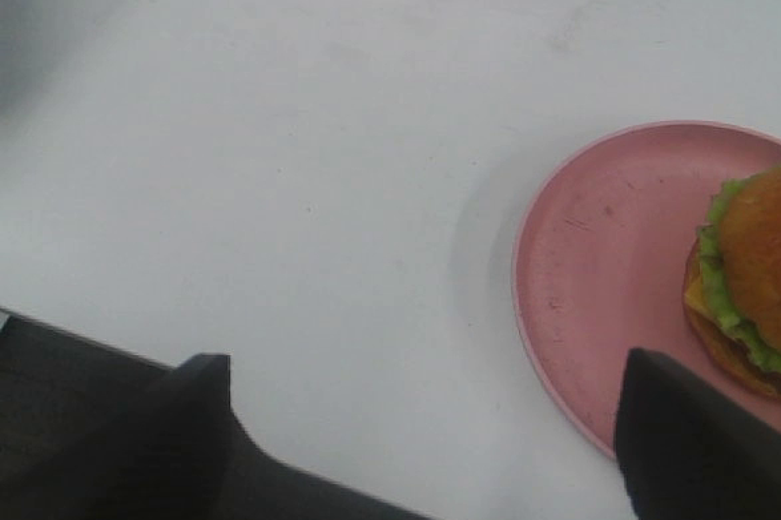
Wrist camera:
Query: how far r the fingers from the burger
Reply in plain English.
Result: From the end effector fingertips to the burger it is 8.2 inches.
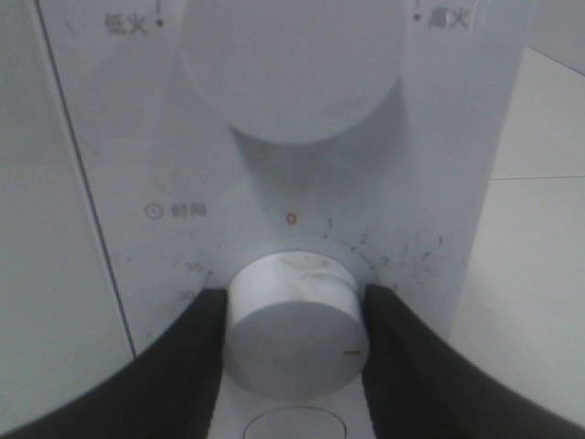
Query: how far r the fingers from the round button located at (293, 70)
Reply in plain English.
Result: From the end effector fingertips to the round button located at (293, 70) it is 2.7 inches.
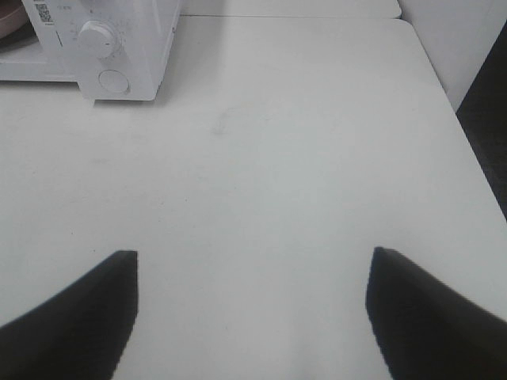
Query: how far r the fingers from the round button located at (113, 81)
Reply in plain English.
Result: From the end effector fingertips to the round button located at (113, 81) it is 17.0 inches.
